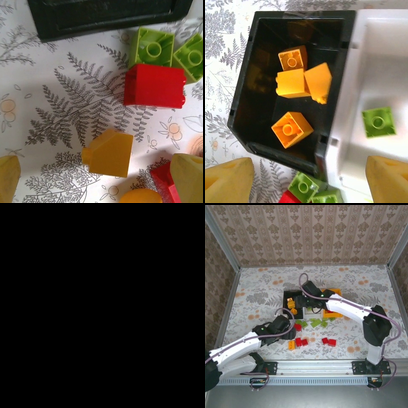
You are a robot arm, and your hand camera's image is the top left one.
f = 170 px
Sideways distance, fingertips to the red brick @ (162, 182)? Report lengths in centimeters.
6 cm right

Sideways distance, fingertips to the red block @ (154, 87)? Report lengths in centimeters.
5 cm right

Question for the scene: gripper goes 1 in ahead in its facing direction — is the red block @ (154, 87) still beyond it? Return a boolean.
True

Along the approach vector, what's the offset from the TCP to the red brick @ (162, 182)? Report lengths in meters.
0.02 m

